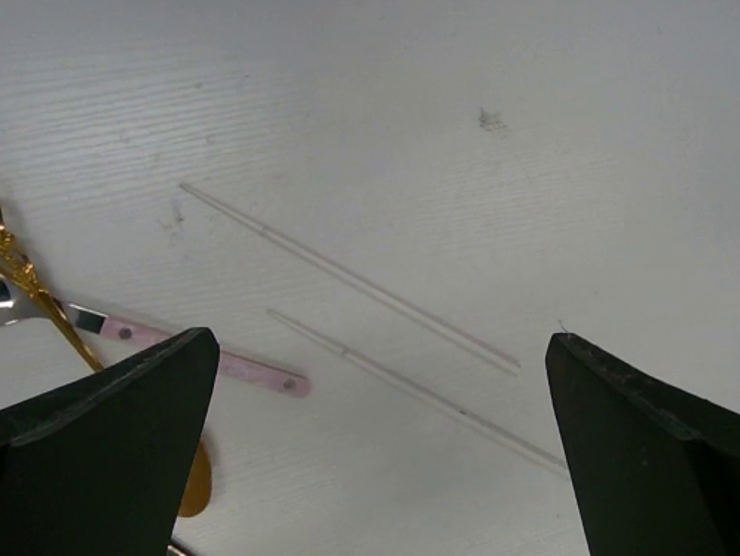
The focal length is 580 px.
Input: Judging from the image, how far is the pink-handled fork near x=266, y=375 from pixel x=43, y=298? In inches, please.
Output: They're about 4.8 inches apart.
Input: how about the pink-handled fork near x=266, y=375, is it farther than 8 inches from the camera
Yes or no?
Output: Yes
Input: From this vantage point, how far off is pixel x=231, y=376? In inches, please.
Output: The camera is 13.1 inches from pixel x=231, y=376.
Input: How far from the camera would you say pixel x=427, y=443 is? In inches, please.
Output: Depth: 14.2 inches.
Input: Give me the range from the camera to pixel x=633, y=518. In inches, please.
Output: 3.8 inches, roughly.
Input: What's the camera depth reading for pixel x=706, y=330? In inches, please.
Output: 15.6 inches or so.
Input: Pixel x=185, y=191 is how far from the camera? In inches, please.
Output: Approximately 12.7 inches.
